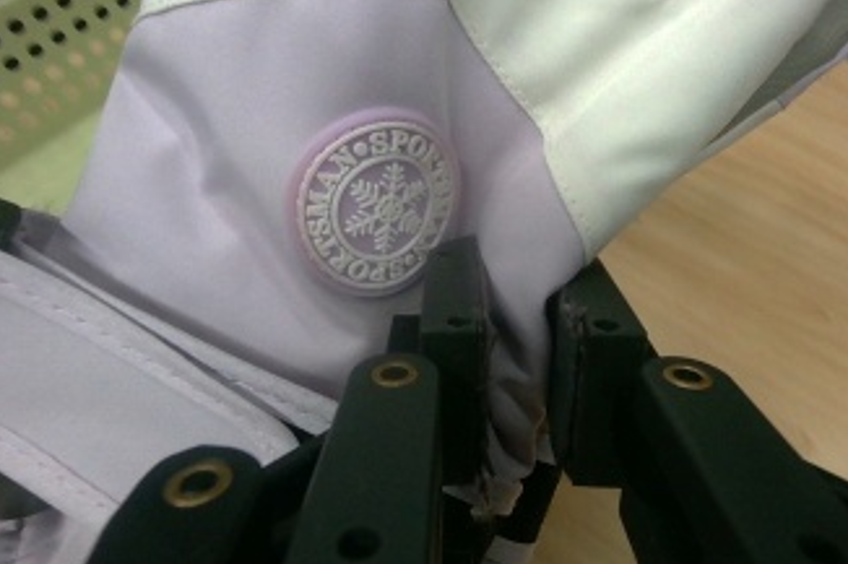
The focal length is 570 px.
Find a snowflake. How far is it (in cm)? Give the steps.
Location: (378, 206)
Endpoints: (357, 180), (409, 232)
Span in pixels = √((409 − 357)² + (232 − 180)²) = 74 px
Actual span ≈ 1.2 cm
Distance from the camera = focal length × actual span / span in pixels = 570 × 1.2 / 74 = 9.2 cm
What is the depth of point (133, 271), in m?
0.10
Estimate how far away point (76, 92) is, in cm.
35.8
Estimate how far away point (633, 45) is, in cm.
8.6
